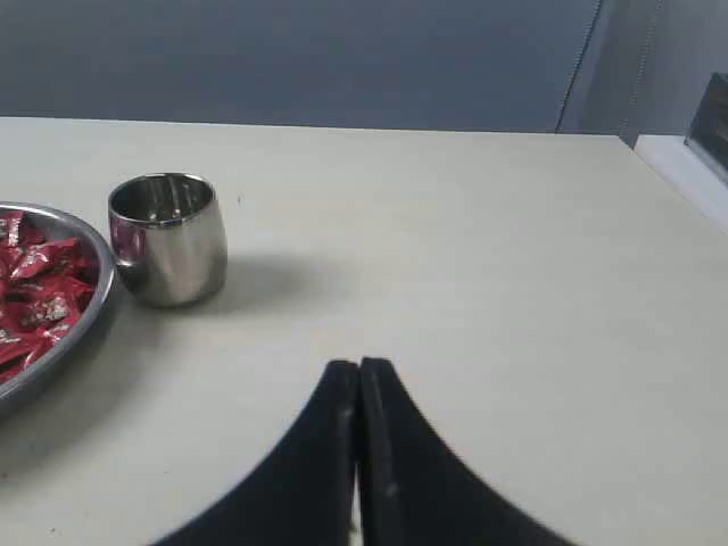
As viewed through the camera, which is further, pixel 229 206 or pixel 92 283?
pixel 229 206

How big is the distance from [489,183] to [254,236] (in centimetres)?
24.8

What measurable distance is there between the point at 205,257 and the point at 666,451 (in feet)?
0.99

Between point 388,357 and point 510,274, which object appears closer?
point 388,357

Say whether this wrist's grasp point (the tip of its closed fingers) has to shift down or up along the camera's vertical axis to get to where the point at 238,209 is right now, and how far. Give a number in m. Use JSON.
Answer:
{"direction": "up", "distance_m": 0.067}

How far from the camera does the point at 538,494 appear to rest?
0.958ft

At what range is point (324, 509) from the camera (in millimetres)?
65

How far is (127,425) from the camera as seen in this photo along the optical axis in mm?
312

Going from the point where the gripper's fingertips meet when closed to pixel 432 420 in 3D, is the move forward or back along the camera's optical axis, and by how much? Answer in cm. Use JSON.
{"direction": "forward", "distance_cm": 20.6}

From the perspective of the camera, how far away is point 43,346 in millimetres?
327

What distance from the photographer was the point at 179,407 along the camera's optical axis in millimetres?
324

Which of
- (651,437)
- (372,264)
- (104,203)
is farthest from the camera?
(104,203)

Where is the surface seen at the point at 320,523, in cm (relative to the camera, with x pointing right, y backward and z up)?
(-0.5, -6.2, -3.0)

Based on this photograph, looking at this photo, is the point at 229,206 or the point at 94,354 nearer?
the point at 94,354

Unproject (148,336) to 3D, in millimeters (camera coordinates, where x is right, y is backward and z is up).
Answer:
(-140, -368, -57)

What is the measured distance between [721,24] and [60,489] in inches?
37.75

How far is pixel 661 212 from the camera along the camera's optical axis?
541mm

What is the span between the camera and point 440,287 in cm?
42.7

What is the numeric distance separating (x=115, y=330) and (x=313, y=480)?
0.34 metres

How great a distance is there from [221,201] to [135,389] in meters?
0.22

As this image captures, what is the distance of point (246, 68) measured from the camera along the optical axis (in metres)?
0.86

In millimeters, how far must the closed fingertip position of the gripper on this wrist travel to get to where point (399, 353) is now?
252

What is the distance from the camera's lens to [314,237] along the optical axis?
1.545 ft

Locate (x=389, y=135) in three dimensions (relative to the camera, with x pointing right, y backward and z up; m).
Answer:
(0.032, -0.650, 0.131)

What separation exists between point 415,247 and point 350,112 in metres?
0.51

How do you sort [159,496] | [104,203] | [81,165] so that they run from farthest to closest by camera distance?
[81,165]
[104,203]
[159,496]

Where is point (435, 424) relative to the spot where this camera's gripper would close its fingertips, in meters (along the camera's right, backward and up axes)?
(0.042, -0.204, -0.069)
